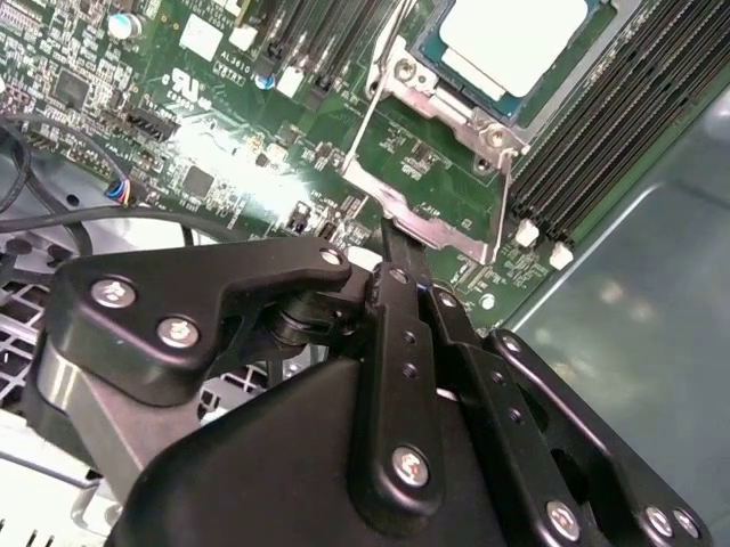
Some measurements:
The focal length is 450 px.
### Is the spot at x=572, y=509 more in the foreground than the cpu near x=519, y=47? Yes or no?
Yes

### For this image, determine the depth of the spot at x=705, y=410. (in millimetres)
About 133 millimetres

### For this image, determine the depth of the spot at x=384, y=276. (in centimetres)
About 12.4 centimetres

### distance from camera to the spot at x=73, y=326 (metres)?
About 0.064 metres

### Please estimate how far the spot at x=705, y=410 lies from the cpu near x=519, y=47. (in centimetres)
About 13.8 centimetres

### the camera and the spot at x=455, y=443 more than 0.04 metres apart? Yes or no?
Yes

